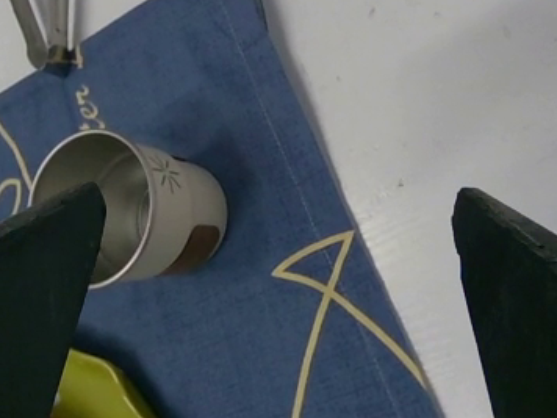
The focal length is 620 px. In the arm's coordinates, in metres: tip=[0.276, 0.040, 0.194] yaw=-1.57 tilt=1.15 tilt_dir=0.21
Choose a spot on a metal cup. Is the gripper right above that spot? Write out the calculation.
Metal cup: at (132, 207)
Going straight down, the gripper lands at: (443, 239)
Error right in the image ≈ -0.167 m
Error up in the image ≈ 0.019 m
Image right, in the arm's axes = (cos(yaw), sin(yaw)) = (cos(-1.57), sin(-1.57)) = (0.001, -1.000)
Image up, in the arm's axes = (-sin(yaw), cos(yaw)) = (1.000, 0.001)
Move = error right × image right + error up × image up = -0.167 × (0.001, -1.000) + 0.019 × (1.000, 0.001) = (0.019, 0.167) m
New position = tip + move = (0.276, 0.040) + (0.019, 0.167) = (0.295, 0.207) m
Length of the move = √(0.019² + 0.167²) = 0.168 m
Lined up (within 0.02 m)? 0.168 ≥ 0.02, so no
